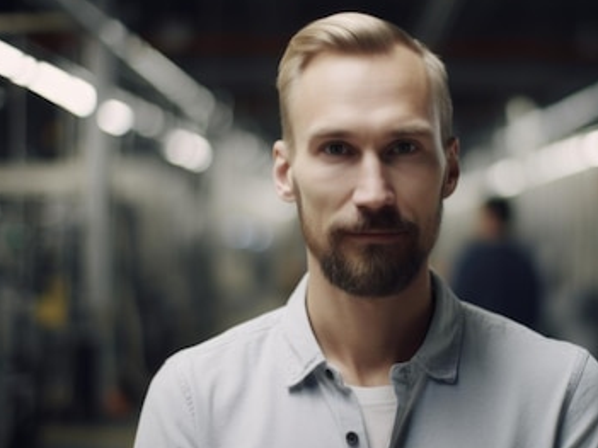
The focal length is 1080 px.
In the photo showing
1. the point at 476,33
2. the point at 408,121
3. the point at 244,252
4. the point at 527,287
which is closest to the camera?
the point at 408,121

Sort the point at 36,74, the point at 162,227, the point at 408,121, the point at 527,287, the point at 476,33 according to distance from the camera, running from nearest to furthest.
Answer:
1. the point at 408,121
2. the point at 527,287
3. the point at 36,74
4. the point at 162,227
5. the point at 476,33

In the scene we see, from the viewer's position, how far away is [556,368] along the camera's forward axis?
60.9 inches

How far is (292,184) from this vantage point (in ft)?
5.23

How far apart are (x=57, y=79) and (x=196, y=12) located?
213 inches

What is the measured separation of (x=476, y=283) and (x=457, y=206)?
1674 cm

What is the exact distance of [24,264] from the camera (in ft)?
24.9

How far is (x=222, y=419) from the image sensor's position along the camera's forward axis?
155 centimetres

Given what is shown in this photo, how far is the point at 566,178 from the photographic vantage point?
12.2 metres

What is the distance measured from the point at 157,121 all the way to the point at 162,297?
2.90m

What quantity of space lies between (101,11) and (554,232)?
6464 mm

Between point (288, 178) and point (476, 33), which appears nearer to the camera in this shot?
point (288, 178)

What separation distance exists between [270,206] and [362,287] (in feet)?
79.8

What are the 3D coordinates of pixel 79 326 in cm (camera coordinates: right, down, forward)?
(-172, 80, 855)

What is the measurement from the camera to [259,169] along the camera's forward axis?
84.5 ft

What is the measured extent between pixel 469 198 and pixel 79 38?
515 inches

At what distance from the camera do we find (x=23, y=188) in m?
8.67

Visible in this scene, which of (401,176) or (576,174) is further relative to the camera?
(576,174)

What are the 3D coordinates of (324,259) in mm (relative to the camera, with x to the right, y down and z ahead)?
(36, 50, 1525)

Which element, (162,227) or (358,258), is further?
(162,227)

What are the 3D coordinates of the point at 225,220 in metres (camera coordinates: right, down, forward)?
(-1.18, -0.05, 17.57)

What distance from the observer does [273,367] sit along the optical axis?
1582 millimetres

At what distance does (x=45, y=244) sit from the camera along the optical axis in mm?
8956
